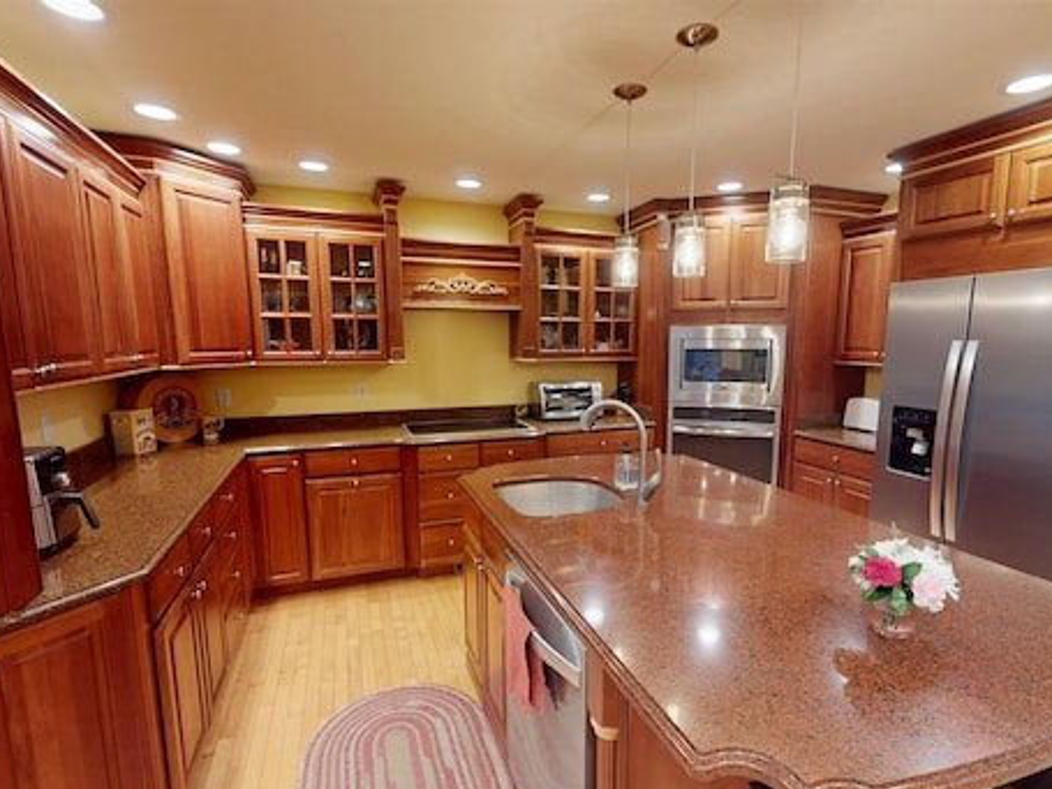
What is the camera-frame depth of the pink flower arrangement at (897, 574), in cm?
106.7
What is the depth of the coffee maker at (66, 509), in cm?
160.1
